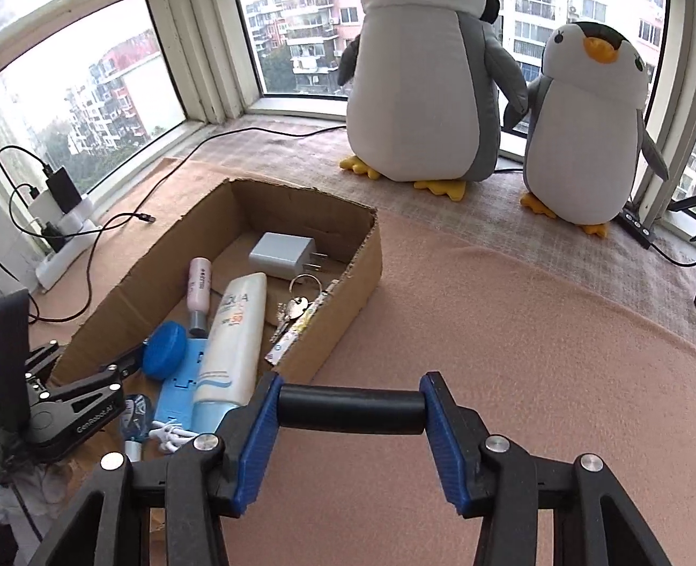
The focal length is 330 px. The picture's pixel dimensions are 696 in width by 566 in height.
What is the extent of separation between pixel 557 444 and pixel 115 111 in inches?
29.16

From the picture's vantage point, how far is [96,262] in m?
0.355

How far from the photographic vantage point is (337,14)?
1.225ft

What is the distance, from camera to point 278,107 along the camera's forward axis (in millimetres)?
531

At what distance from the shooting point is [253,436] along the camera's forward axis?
0.264ft

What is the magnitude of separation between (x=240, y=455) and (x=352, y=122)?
356 millimetres

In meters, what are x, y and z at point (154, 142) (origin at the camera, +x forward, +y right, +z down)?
(0.516, -0.371, -0.271)

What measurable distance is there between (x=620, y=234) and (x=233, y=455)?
0.406 metres

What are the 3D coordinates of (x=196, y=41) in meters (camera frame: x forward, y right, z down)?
(0.431, -0.272, -0.437)

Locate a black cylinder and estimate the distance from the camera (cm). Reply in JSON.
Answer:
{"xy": [352, 411], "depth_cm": 10.3}

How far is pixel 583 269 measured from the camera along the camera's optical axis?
0.839ft

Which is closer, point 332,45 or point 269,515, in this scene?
point 269,515

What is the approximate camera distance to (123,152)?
1.554 feet

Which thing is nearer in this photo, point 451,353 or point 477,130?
point 451,353

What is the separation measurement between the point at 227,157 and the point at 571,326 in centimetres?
49.6

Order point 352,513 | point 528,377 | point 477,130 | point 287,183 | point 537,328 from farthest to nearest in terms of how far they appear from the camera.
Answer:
point 287,183, point 477,130, point 537,328, point 528,377, point 352,513

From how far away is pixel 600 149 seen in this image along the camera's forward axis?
216mm

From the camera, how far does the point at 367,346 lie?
23.7cm
